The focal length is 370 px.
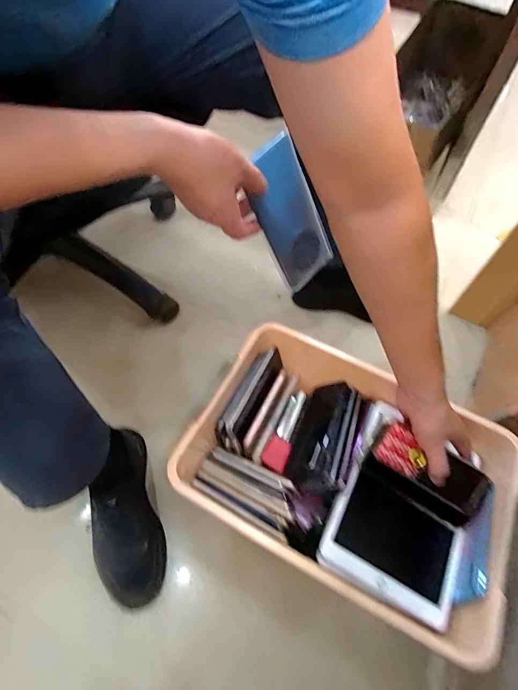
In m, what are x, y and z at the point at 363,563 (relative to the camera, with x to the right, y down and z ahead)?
(0.130, 0.273, 0.467)

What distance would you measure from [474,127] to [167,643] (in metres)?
1.170

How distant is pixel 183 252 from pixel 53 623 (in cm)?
76.4

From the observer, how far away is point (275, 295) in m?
0.858

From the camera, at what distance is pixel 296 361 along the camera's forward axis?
0.633m

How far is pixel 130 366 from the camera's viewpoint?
0.812m

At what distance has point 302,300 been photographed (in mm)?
852

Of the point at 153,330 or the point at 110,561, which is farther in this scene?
the point at 153,330

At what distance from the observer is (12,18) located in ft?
1.006

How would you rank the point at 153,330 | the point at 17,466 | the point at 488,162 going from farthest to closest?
the point at 488,162 → the point at 153,330 → the point at 17,466

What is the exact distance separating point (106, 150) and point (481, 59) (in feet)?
3.465

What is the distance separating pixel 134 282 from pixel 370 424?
52.4 centimetres

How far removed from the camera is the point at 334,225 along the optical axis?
341 millimetres

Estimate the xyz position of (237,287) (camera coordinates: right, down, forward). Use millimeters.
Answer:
(-51, -136, 893)

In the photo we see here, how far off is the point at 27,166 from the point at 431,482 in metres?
0.512

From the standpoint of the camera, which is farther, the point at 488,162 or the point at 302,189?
the point at 488,162

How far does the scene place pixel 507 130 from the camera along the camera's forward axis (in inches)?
58.01

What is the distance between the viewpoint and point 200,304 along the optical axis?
0.847m

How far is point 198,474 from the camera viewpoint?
0.557 meters

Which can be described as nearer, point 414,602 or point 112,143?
point 112,143

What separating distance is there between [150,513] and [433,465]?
41.9 centimetres

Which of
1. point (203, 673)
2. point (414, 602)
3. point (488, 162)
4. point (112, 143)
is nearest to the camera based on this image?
point (112, 143)

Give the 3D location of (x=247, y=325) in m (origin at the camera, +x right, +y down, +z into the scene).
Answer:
(-0.025, -0.043, 0.818)
